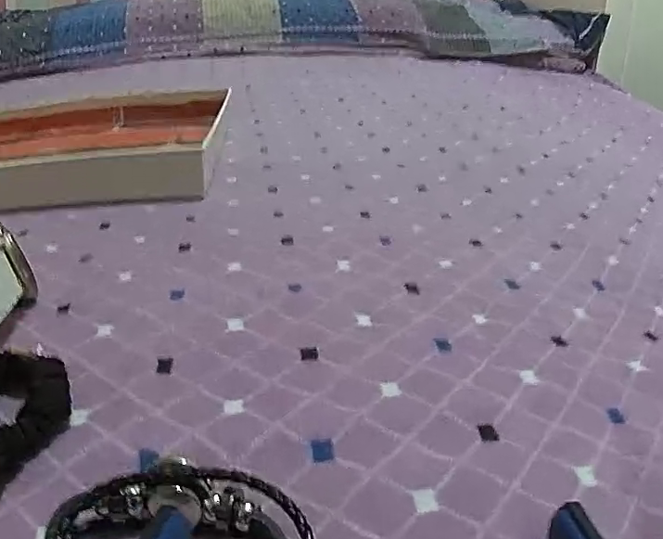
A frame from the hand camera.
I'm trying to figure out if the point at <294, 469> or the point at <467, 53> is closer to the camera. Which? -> The point at <294, 469>, it seems.
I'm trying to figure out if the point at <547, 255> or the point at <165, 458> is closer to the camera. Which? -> The point at <165, 458>, it seems.
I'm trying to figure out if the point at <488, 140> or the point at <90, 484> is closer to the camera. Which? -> The point at <90, 484>, it seems.
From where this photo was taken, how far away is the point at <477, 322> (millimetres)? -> Around 236 millimeters.
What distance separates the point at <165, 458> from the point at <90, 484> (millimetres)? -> Approximately 24 millimeters.
